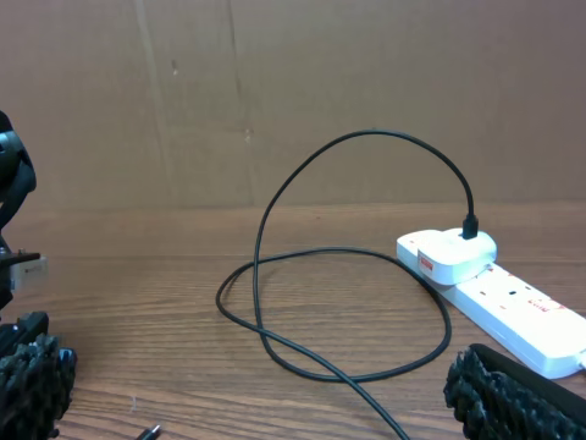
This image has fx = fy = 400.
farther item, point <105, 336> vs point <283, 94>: point <283, 94>
